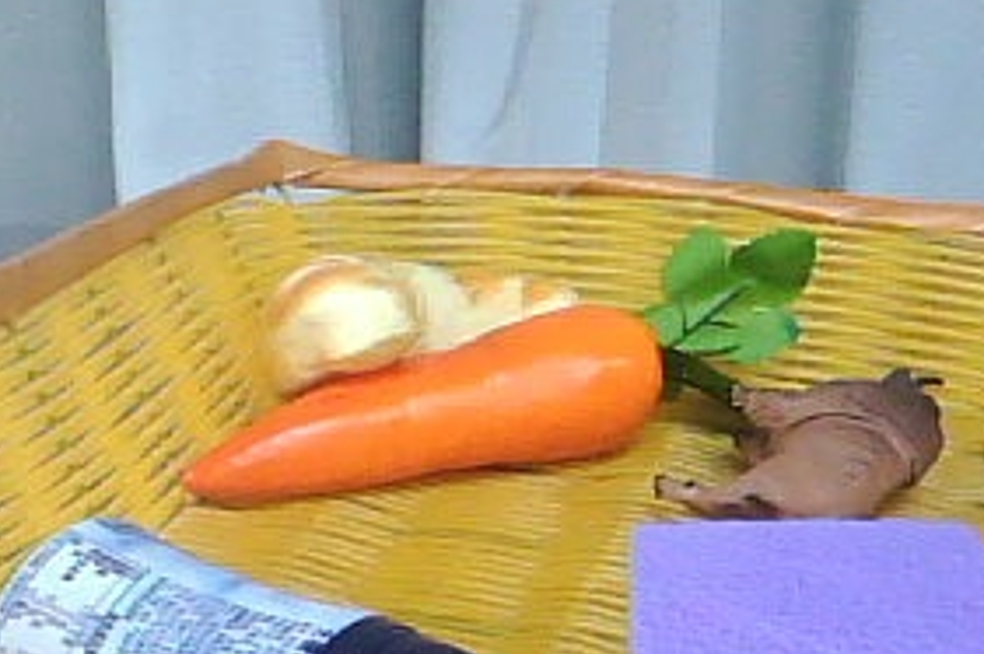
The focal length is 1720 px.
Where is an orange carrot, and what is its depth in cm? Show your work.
Pixel: (551, 389)
Edges: (246, 429), (659, 370)
Apparent size = √((659 − 246)² + (429 − 370)²) = 417 px
True size ≈ 11.8 cm
Distance from the camera = focal length × true size ÷ apparent size = 1720 × 11.8 ÷ 417 = 48.7 cm
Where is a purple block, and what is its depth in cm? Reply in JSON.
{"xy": [824, 645], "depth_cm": 26.4}
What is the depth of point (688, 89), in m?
0.717
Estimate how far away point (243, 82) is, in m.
0.726
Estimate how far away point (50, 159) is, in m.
0.775
